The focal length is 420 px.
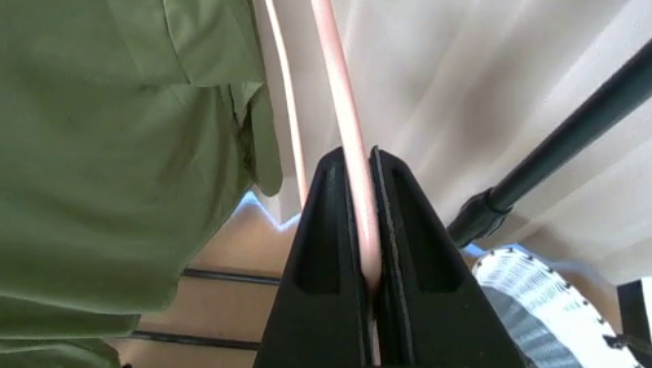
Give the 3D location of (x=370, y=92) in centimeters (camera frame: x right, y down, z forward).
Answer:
(6.7, -13.9, 64.1)

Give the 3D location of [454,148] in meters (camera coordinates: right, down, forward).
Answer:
(0.233, -0.065, 0.766)

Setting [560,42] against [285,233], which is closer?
[560,42]

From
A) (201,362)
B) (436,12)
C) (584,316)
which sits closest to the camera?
(436,12)

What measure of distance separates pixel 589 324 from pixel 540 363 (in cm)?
24.4

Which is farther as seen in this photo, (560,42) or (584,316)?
(584,316)

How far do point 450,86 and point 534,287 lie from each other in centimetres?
41.4

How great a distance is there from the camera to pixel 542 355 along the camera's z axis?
866 millimetres

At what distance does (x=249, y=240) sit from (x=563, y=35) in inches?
32.49

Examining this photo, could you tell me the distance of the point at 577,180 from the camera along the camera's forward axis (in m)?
0.80

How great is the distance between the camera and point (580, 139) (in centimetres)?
24.2

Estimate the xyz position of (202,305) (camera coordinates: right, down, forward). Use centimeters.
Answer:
(-30.1, 29.3, 102.2)

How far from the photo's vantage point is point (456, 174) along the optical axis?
85.5 centimetres

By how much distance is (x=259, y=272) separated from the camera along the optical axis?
1.06m

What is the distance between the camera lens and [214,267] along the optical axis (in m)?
1.05

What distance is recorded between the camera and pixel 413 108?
2.194 feet

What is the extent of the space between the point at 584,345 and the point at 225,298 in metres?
0.76

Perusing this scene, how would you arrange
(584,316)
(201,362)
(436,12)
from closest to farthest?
(436,12) < (584,316) < (201,362)

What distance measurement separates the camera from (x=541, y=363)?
88.2 centimetres

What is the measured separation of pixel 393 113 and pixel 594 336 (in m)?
0.50

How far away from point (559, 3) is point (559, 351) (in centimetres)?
66.5

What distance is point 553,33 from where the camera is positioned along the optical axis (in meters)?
0.50

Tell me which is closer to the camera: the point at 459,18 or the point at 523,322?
the point at 459,18
